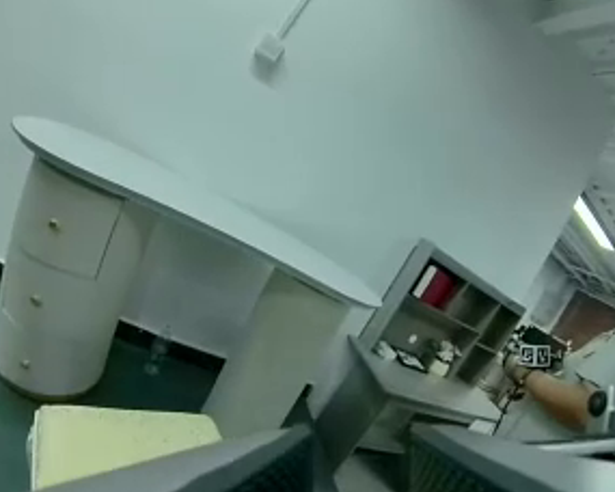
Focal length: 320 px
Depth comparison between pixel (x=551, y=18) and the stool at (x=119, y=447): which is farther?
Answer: pixel (x=551, y=18)
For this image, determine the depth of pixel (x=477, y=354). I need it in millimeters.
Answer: around 1725 millimeters
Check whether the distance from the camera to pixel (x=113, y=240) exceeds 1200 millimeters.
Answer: no
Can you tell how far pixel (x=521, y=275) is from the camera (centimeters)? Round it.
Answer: around 162 centimeters
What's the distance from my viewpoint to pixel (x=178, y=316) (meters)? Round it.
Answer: around 1.37 meters
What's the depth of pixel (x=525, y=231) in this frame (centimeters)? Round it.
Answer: around 156 centimeters
